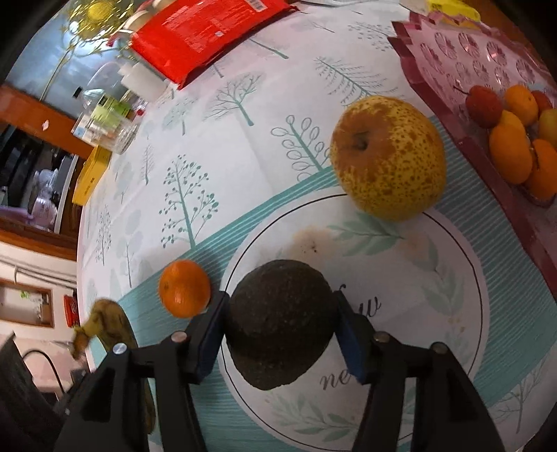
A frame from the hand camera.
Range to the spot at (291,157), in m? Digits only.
0.162
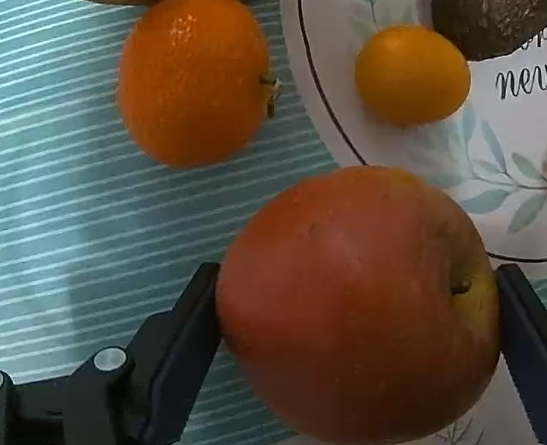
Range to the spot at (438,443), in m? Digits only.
0.138
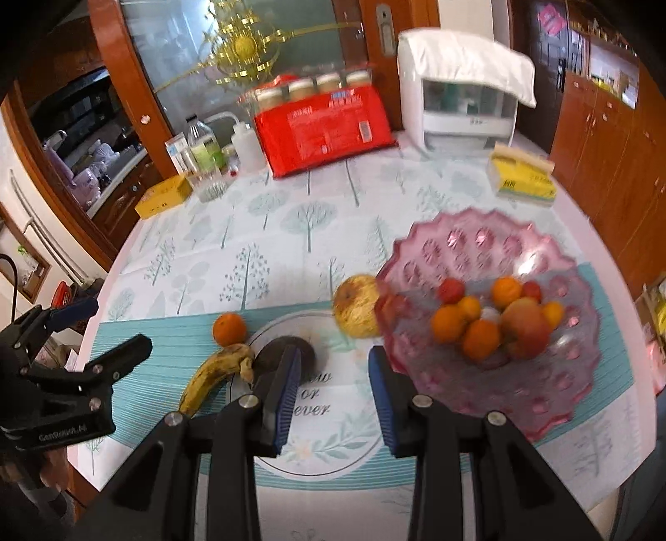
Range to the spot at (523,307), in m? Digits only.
0.212
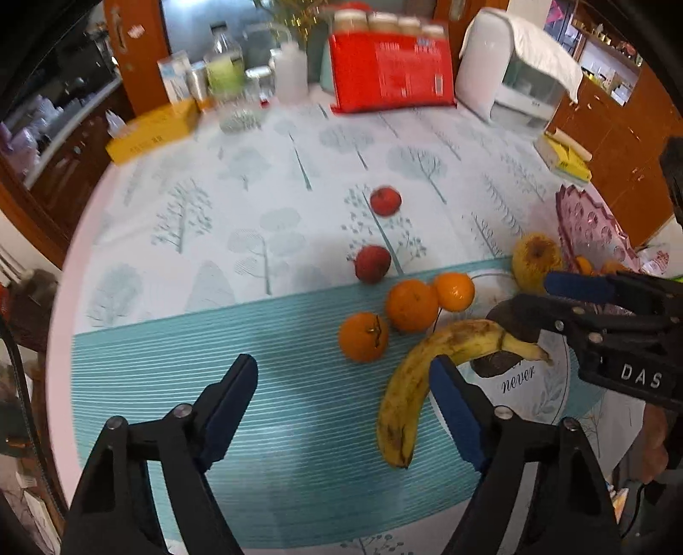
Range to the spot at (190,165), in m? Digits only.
0.318
